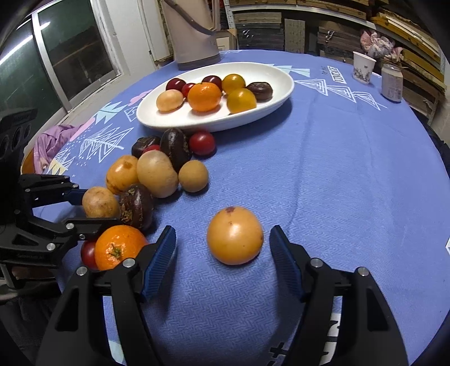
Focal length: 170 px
Query: Suppose we store range-from-camera for the smooth orange fruit at 235,236 and the small red tomato at 202,144. Which gets the maximum of the two ranges, the small red tomato at 202,144 or the smooth orange fruit at 235,236?
A) the small red tomato
B) the smooth orange fruit
Result: A
Query: Reading the photo row by row from the top, which of the small red tomato at 202,144 or the smooth orange fruit at 235,236 would you reach first?
A) the smooth orange fruit
B) the small red tomato
Result: B
Query: Suppose a haze effect is added that grows stronger toward the bottom of the picture; which of the small red tomato at 202,144 or the smooth orange fruit at 235,236 looks hazier?
A) the smooth orange fruit
B) the small red tomato
Result: A
